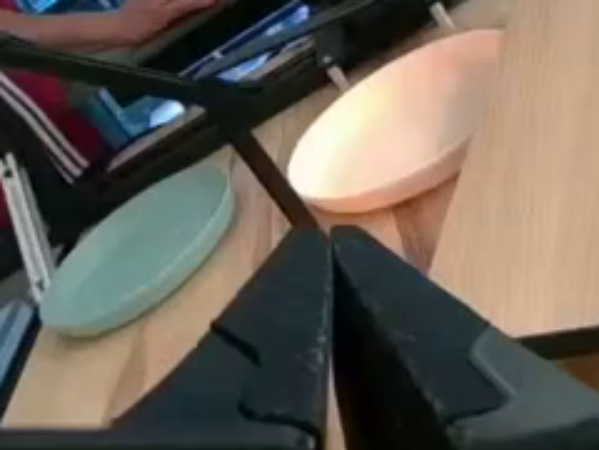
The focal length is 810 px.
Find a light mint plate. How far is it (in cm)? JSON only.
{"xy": [133, 258], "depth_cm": 67.7}
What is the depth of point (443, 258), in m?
0.357
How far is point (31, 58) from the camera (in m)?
0.773
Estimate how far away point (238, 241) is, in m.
0.596
